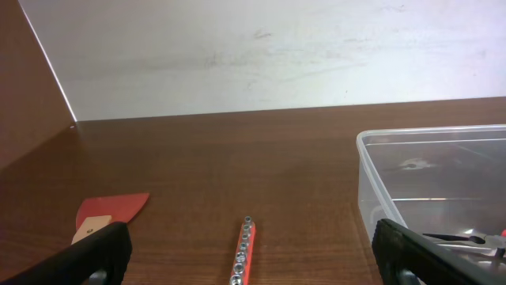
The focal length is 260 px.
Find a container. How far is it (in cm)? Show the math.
Pixel: (432, 178)
Edges: (430, 128), (434, 232)
Apparent span = √((434 - 430)² + (232 - 128)²) = 104 px
Physical span ≈ 11.7 cm
Depth = focal length × physical span / apparent span = 260 × 11.7 / 104 = 29.2 cm
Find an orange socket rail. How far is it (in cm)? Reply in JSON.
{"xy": [247, 237], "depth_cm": 28.3}
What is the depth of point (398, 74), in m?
0.572
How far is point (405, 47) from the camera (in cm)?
54.2
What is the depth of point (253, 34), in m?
0.554
